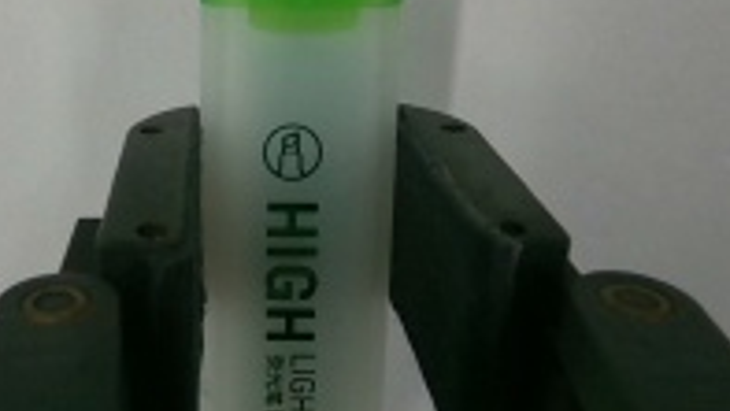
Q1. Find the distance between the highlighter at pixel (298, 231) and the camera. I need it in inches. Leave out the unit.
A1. 3.5

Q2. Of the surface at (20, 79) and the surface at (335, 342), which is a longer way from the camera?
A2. surface at (20, 79)

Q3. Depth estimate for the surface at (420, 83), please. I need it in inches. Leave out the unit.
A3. 5.6

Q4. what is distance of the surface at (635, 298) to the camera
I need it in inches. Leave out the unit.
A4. 3.0

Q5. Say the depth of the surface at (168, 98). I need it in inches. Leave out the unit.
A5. 5.6

